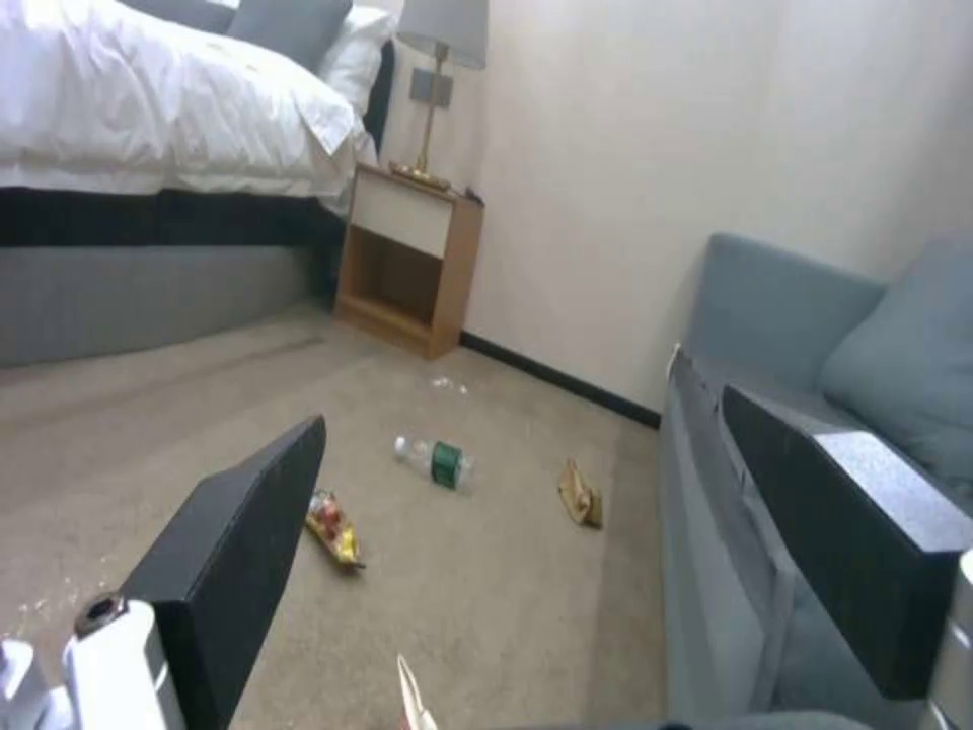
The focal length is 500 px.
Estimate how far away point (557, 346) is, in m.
1.957
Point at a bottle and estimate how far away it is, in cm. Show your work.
Location: (437, 459)
Edges: (395, 439), (469, 477)
Size in the image = sqrt((469 - 395)^2 + (477 - 439)^2) = 83 px
Actual size: about 17.4 cm
Distance = focal length * actual size / size in the image = 500 * 17.4 / 83 = 104.8 cm
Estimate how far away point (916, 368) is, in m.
1.063
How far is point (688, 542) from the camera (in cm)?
73.5
